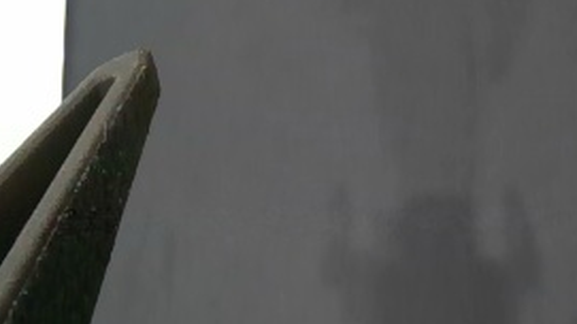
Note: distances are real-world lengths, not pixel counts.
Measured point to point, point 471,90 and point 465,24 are 43 millimetres apart.
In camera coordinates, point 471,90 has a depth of 431 millimetres.
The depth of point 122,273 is 479 millimetres.
